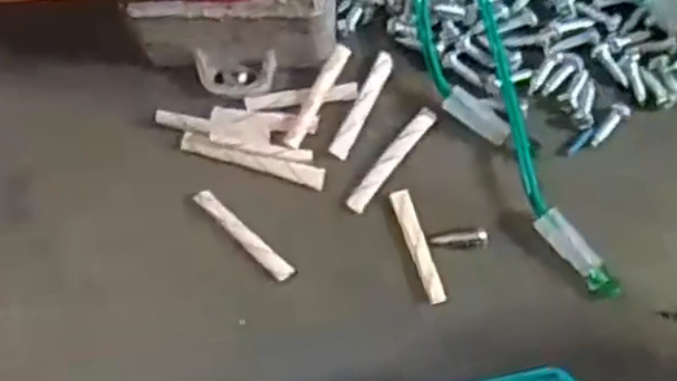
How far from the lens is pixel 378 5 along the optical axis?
237 millimetres

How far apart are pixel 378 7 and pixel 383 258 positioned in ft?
0.223

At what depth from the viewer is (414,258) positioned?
22.0 cm

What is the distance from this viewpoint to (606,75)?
0.767ft

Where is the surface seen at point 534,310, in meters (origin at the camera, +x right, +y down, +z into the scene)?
(0.048, 0.029, 0.216)

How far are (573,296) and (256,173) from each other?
0.085m

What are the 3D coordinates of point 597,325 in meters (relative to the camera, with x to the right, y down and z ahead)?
(0.062, 0.033, 0.215)

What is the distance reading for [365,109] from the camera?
0.757 ft

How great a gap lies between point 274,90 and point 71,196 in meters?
0.060

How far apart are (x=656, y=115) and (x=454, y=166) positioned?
0.178 ft

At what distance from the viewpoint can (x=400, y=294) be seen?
21.9cm

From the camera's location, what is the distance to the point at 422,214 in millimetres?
224

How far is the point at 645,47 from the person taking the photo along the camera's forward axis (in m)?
0.235

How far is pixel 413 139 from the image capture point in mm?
228

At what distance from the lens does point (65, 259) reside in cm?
22.4

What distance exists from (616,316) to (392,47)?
89 mm

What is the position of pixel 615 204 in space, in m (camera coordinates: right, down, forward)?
(0.070, 0.003, 0.227)

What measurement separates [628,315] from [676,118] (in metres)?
0.054
